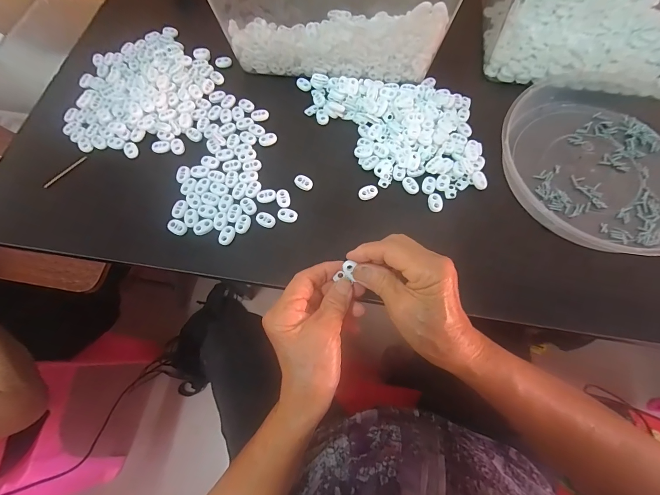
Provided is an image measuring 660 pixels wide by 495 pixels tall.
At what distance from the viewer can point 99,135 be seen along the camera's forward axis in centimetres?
39.9

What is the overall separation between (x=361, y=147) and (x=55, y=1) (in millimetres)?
762

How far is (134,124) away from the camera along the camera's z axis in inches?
15.70

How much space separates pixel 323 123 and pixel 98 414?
93.5 cm

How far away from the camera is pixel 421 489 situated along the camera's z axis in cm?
27.6

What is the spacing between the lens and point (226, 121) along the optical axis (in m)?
0.41

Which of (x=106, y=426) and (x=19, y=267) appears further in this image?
(x=106, y=426)

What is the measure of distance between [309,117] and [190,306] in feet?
2.88

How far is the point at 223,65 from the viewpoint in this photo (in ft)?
1.47

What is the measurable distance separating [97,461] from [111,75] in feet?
3.15

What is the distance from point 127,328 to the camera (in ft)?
2.84

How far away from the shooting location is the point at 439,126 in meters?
0.39

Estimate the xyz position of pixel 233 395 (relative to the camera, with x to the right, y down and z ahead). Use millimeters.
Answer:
(-155, 239, 511)

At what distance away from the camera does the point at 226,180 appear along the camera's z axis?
373 millimetres

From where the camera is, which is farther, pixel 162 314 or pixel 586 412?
pixel 162 314

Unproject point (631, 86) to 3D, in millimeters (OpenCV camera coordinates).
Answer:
(387, -206, 402)

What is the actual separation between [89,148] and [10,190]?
101 mm

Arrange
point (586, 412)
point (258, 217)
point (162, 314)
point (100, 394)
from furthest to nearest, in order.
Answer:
point (162, 314), point (100, 394), point (258, 217), point (586, 412)

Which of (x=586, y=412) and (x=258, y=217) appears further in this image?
(x=258, y=217)

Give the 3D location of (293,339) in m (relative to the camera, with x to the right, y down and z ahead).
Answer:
(-0.028, 0.071, 0.242)

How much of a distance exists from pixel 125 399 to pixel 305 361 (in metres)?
0.94

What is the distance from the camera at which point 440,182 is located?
36.8 centimetres

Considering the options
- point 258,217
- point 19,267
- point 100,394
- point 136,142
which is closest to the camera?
point 258,217
